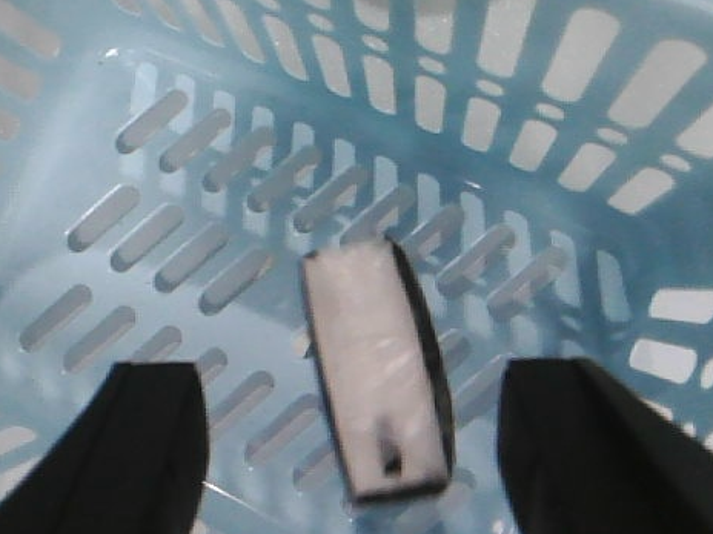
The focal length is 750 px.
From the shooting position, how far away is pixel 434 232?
314 millimetres

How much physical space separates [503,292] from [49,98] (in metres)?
0.208

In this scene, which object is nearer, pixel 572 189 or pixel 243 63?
pixel 572 189

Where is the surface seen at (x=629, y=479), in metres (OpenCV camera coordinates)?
(0.031, 0.024, 0.090)

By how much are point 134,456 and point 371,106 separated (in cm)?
22.3

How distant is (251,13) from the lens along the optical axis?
0.253 metres

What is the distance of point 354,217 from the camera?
0.317 metres

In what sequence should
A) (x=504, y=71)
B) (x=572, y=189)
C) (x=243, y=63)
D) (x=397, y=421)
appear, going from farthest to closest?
1. (x=243, y=63)
2. (x=572, y=189)
3. (x=397, y=421)
4. (x=504, y=71)

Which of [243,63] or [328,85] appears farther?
[243,63]

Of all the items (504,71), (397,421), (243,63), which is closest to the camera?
(504,71)

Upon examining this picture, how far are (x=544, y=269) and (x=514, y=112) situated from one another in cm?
8.9

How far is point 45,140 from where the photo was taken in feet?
1.068

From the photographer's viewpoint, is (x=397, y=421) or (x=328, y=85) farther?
(x=328, y=85)

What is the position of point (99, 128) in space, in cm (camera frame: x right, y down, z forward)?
(-11.4, -6.2, 33.0)

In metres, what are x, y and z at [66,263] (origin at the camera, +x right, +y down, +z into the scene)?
(-0.125, -0.002, 0.325)

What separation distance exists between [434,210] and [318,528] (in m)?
0.133

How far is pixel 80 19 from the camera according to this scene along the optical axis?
11.85 inches

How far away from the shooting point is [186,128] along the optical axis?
1.074ft

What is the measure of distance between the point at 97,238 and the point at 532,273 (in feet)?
0.606

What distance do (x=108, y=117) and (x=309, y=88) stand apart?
0.094 metres

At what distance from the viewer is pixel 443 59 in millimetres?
223

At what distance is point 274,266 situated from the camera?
31.7 centimetres

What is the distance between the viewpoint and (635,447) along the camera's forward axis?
90 millimetres
